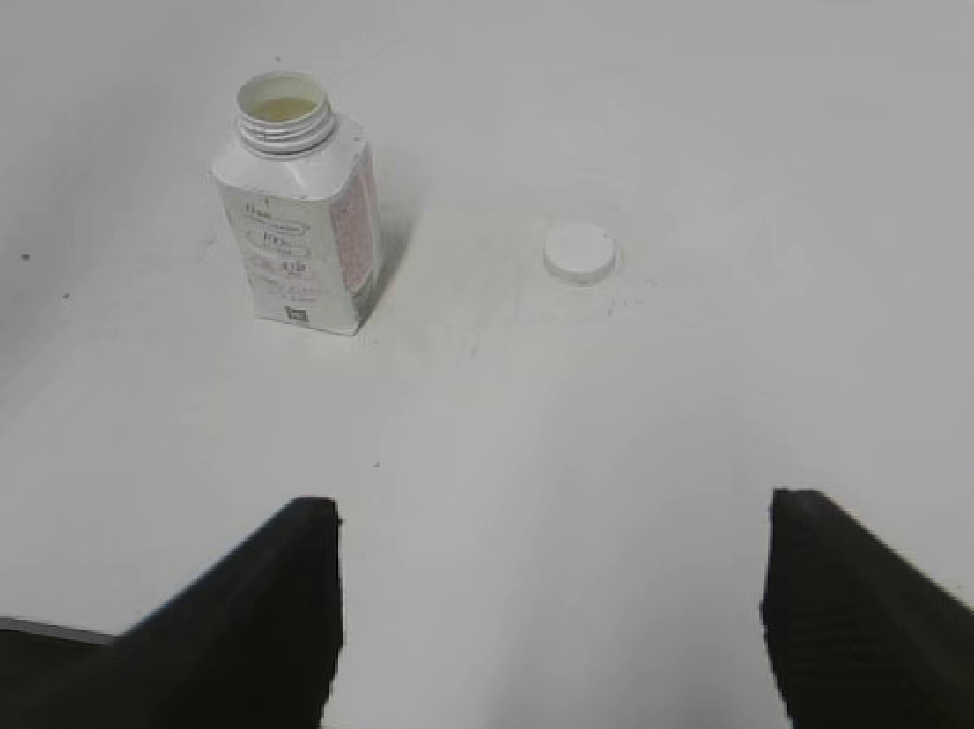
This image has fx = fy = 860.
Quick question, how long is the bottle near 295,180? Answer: approximately 4.8 in
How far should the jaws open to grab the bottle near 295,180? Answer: approximately 2.6 in
